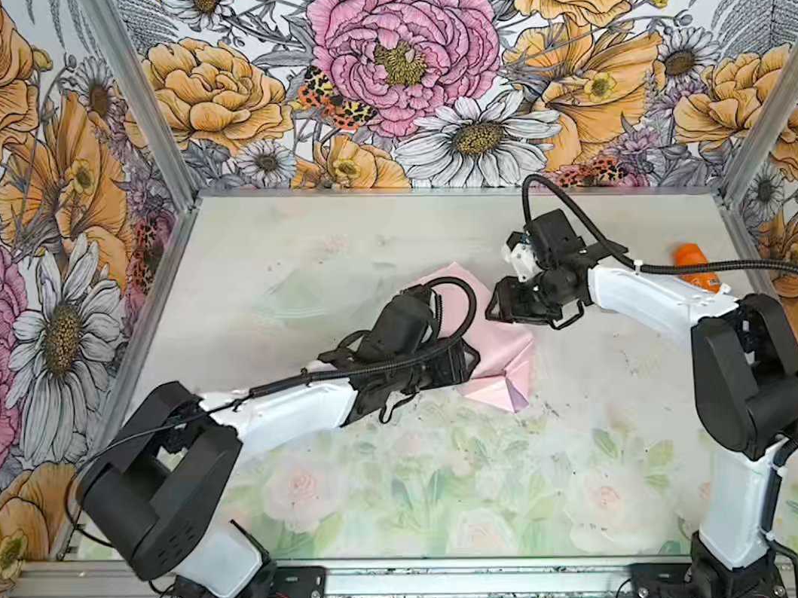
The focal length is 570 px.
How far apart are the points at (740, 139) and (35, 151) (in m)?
1.268
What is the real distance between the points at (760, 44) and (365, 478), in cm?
101.0
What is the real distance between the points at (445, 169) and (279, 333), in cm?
49.2
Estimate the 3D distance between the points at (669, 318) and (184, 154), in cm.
103.2
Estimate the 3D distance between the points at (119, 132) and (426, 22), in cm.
58.6
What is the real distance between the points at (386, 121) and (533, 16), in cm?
34.5
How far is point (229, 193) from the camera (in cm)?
129.7
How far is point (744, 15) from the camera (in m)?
0.992
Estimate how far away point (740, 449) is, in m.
0.535
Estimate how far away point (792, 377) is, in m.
0.537
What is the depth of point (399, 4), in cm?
97.4
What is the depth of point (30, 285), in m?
0.804
